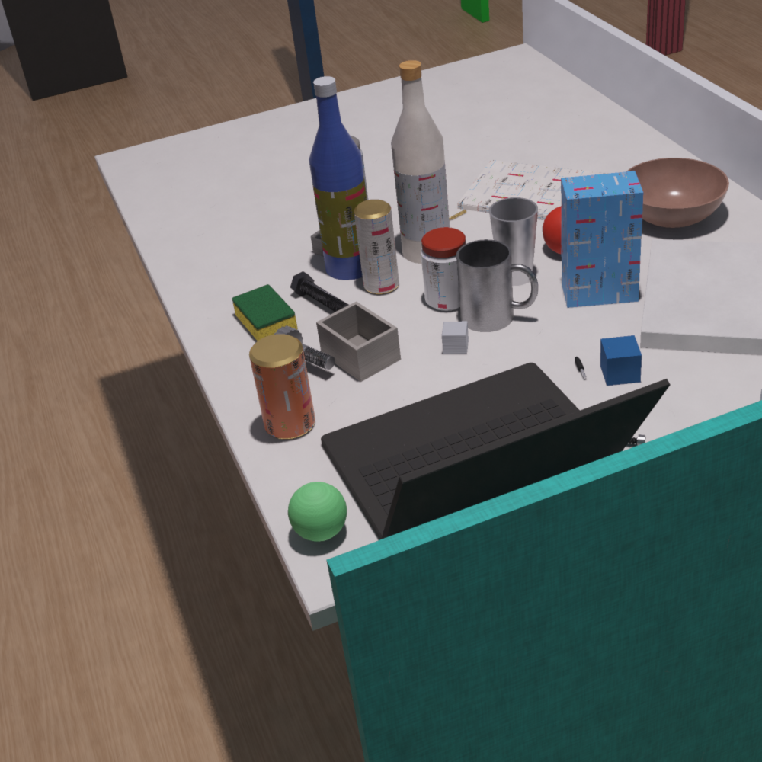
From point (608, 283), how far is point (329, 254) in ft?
1.36

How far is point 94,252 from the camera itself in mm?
3249

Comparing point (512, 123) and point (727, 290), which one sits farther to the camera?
point (512, 123)

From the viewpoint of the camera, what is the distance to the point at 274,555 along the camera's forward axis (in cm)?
222.9

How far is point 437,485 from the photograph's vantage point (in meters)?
1.14

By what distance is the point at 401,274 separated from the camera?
1707mm

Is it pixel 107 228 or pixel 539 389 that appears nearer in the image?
pixel 539 389

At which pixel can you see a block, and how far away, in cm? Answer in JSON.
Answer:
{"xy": [620, 360], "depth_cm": 142.5}

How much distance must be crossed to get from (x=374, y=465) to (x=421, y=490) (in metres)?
0.23

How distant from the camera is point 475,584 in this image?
953mm

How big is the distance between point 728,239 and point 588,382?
0.40m

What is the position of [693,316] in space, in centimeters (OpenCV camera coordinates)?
(41.5, -8.5, 150.2)

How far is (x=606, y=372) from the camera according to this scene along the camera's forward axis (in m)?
1.44

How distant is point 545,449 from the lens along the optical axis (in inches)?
46.86

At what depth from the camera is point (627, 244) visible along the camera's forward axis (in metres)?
1.53

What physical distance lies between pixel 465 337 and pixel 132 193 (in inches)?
31.17

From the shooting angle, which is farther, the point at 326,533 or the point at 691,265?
the point at 691,265

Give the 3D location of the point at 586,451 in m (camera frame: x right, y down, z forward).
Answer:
(0.229, 0.079, 1.262)

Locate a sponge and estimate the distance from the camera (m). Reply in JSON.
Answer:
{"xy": [264, 312], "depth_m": 1.608}
